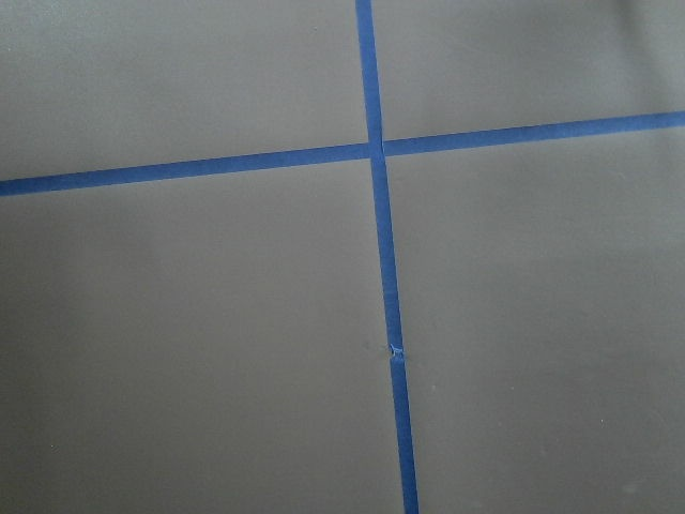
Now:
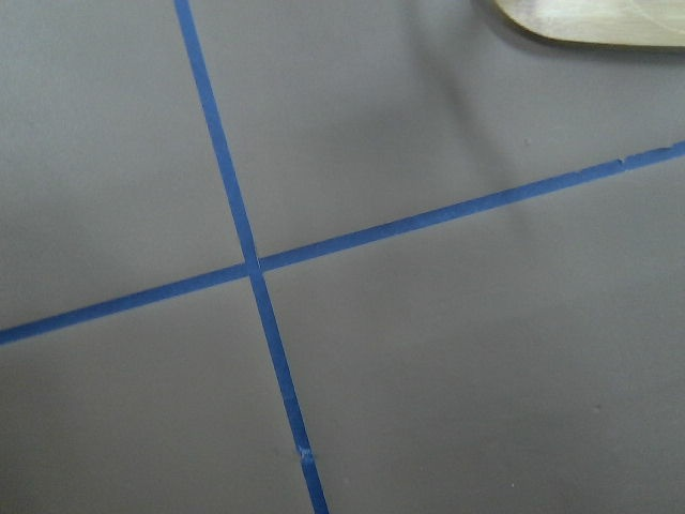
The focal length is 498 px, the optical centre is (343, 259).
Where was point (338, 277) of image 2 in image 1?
[464, 176]
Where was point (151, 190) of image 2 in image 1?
[281, 45]
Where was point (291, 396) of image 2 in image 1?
[392, 292]
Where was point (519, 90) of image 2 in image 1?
out of view
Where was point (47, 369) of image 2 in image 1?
[141, 220]
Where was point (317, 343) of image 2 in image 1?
[429, 241]
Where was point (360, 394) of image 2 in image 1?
[464, 302]
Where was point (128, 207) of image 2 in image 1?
[254, 60]
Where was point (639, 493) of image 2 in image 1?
out of view
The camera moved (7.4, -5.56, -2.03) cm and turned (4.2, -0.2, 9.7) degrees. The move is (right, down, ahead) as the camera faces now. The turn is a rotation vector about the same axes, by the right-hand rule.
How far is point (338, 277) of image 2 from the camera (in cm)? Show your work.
In image 1: (464, 176)
Lens distortion: small
With the camera's turn undone = (464, 176) rotated by (-4.2, 0.2, -9.7) degrees = (452, 194)
Shift in x = 452 - 338 = 114 px
Pixels from centre = 452 - 343 = 109 px
Depth = (focal length · move right - pixels from centre · move ahead) / shift = (498 · 7.4 - 109 · (-2.03)) / 114 = (3685.2 - (-221.27)) / 114 = 3906.47 / 114 = 34.3 cm
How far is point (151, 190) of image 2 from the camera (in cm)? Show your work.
In image 1: (281, 45)
Lens distortion: small
With the camera's turn undone = (281, 45) rotated by (-4.2, 0.2, -9.7) degrees = (253, 100)
Shift in x = 253 - 151 = 102 px
Pixels from centre = 253 - 343 = -90 px
Depth = (focal length · move right - pixels from centre · move ahead) / shift = (498 · 7.4 - (-90) · (-2.03)) / 102 = (3685.2 - 182.7) / 102 = 3502.5 / 102 = 34.3 cm
